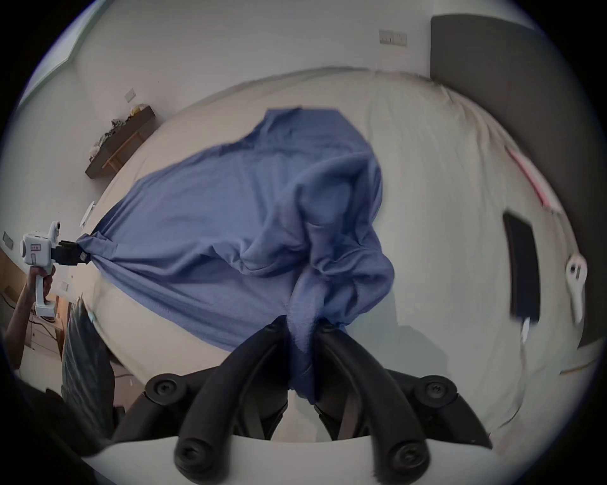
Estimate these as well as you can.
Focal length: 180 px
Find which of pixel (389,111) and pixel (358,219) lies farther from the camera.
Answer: Pixel (389,111)
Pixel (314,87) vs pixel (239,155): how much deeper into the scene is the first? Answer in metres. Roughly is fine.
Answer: About 0.20 meters
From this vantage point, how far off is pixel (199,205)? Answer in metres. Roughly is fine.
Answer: About 0.24 meters
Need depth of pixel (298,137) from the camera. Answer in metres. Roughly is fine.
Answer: About 0.28 meters
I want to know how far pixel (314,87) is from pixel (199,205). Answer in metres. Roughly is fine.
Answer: About 0.60 meters
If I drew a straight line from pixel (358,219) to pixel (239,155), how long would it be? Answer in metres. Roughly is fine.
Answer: About 0.24 meters
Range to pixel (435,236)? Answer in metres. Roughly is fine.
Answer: About 0.16 meters
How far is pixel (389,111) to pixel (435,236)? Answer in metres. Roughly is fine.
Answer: About 0.35 meters
